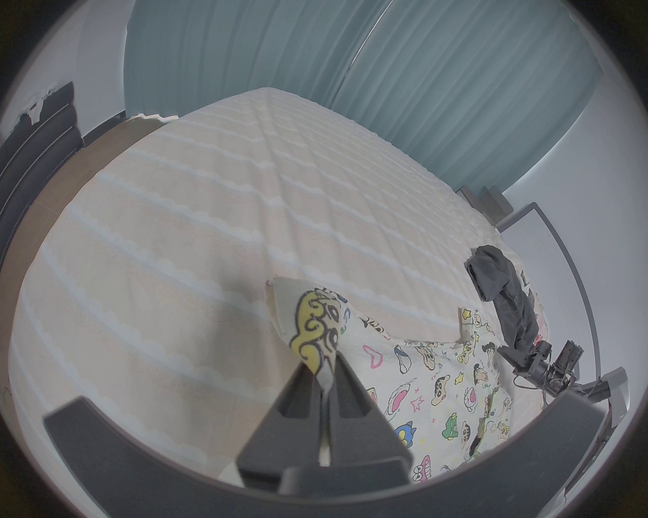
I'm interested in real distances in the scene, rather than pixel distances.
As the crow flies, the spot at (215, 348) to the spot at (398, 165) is 78.3 centimeters.
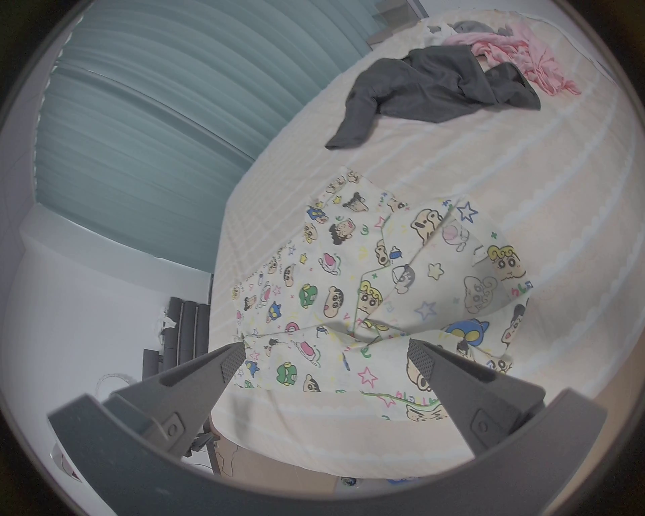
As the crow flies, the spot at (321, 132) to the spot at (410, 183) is 46.2 centimeters.
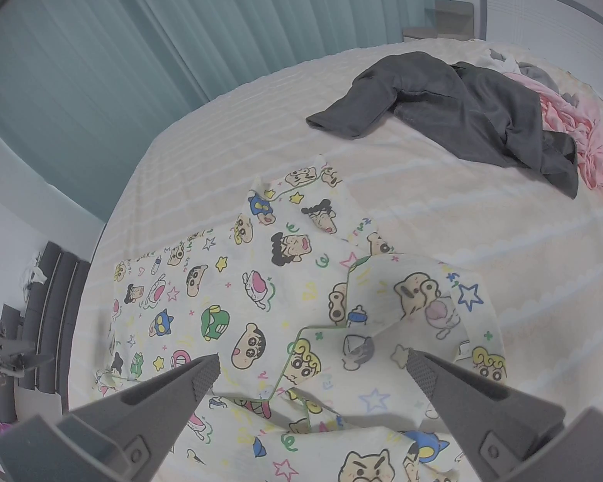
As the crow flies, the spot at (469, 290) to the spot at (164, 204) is 60.7 centimeters.
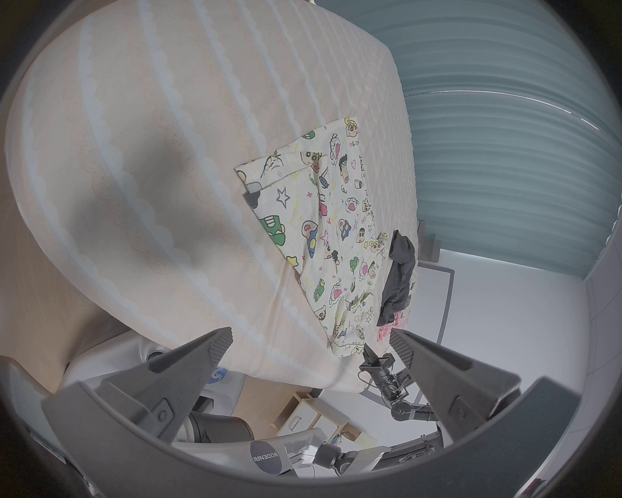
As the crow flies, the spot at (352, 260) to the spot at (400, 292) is 53.8 centimeters.
